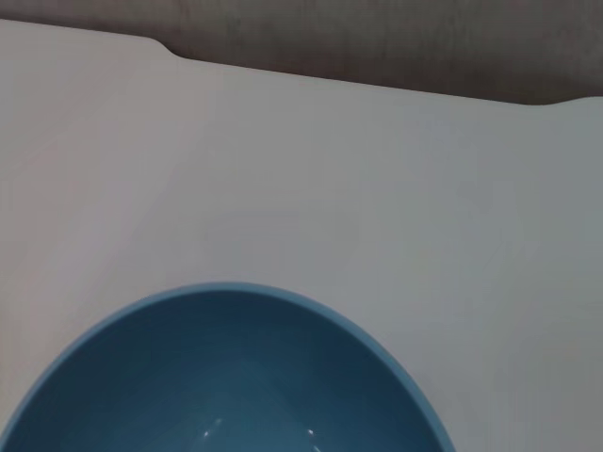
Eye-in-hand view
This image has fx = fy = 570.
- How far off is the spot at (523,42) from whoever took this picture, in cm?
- Close to 44.2 cm.
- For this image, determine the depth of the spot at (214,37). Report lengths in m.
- Roughly 0.550 m.
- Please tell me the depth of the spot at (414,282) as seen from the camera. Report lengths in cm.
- 34.6 cm, roughly.
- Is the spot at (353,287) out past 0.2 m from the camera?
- Yes.
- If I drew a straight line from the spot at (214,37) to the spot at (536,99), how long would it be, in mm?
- It comes to 298 mm.
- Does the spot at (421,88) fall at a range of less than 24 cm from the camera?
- No.
